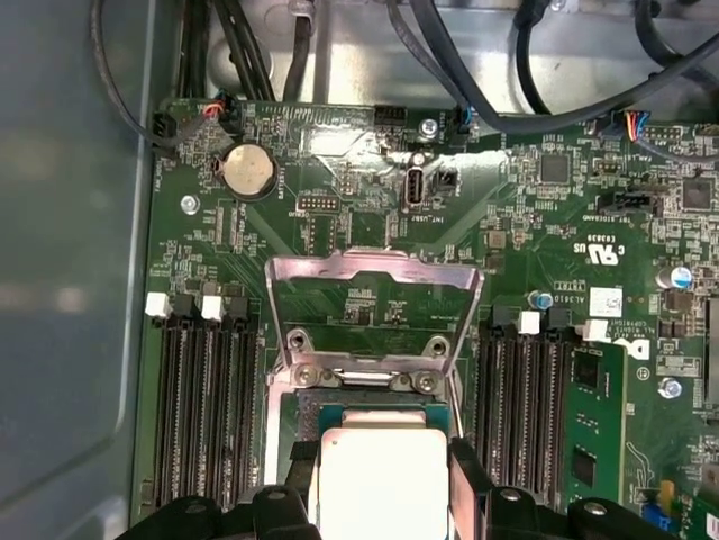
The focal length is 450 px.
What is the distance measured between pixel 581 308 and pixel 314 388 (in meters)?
0.110

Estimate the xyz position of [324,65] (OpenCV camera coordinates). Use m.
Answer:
(-0.015, -0.093, 0.197)

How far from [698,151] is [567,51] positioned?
6.8 cm

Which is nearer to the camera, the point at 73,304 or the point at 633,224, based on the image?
the point at 73,304

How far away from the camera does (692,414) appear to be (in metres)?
0.175

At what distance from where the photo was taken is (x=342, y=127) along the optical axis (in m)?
0.181

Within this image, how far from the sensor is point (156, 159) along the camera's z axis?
18.0cm

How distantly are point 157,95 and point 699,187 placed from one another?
0.223 metres

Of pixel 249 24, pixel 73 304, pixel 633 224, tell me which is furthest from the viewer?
pixel 249 24

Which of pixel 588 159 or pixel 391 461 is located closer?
pixel 391 461

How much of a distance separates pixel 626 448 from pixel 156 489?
0.609ft

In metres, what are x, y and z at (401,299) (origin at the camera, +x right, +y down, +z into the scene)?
(0.018, 0.010, 0.177)

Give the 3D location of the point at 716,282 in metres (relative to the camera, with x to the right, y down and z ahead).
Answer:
(0.144, 0.003, 0.177)

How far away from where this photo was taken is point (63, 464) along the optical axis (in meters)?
0.137

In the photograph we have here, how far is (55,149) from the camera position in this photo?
0.410 ft

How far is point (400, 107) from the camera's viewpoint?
0.583ft

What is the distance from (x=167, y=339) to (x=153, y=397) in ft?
0.078

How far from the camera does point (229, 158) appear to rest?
0.174 metres

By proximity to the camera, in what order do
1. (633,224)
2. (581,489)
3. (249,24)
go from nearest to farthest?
(581,489) < (633,224) < (249,24)

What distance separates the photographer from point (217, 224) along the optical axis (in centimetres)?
17.9

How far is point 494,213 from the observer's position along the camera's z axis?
179 millimetres

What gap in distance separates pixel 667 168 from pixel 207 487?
0.224 m
